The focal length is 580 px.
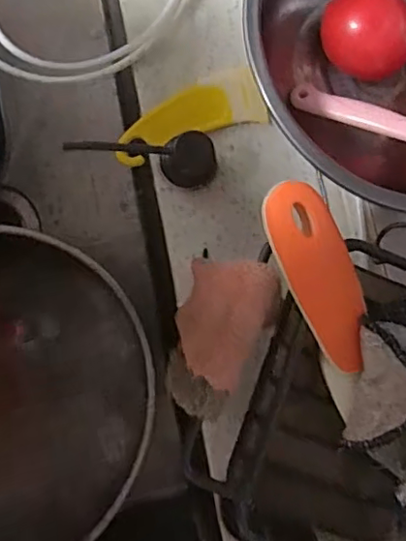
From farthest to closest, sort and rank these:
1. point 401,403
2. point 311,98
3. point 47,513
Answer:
point 47,513 → point 311,98 → point 401,403

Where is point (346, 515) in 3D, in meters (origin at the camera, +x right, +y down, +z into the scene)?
(0.089, 0.143, 0.376)

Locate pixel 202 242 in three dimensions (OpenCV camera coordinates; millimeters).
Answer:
(0, -25, 467)

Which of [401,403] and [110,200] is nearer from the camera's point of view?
[401,403]

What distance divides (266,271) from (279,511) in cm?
15.0

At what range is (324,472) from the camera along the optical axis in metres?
0.38

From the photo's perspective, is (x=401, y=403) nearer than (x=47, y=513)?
Yes

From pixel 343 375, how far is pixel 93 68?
1.019 ft

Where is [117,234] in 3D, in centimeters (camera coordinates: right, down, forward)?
(-9.6, -4.6, 68.5)

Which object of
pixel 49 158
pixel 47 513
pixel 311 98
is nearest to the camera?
pixel 311 98

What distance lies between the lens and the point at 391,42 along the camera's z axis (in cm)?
38.0

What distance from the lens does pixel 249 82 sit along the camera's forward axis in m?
0.47

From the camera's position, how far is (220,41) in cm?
47.3

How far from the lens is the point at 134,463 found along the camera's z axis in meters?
0.59

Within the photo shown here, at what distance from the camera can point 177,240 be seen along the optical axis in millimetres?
467

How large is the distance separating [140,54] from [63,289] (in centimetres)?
26.0

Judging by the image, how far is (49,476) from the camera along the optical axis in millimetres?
595

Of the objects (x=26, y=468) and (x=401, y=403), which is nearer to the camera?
(x=401, y=403)

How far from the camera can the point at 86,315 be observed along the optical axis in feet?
2.01

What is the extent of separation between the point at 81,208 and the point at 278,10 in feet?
1.14

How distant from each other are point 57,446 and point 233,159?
32.2 cm

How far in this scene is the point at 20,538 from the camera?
1.897 ft

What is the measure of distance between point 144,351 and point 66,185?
20.6cm
